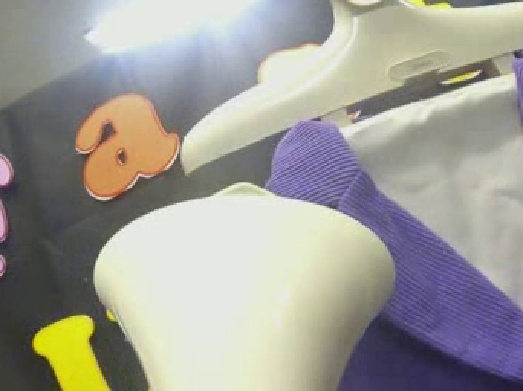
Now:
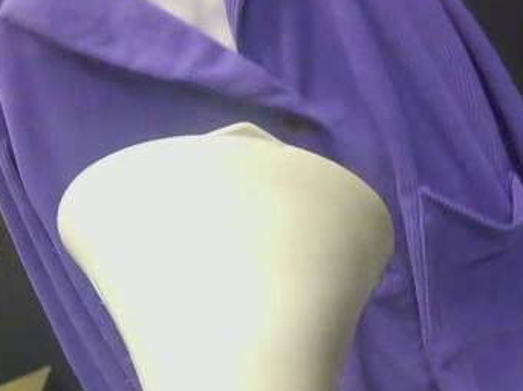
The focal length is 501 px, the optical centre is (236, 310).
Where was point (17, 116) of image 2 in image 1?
hidden
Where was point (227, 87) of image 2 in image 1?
out of view
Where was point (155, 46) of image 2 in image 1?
[489, 323]
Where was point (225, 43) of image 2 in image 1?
out of view
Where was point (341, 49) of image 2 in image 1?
out of view
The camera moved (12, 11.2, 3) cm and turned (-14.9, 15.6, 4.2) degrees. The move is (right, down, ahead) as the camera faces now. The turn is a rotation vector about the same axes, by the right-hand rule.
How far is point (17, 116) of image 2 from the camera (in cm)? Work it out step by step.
In image 1: hidden, so can't triangulate
Estimated depth: about 29.1 cm
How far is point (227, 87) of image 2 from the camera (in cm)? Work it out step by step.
In image 1: out of view, so can't triangulate
Estimated depth: about 26.9 cm
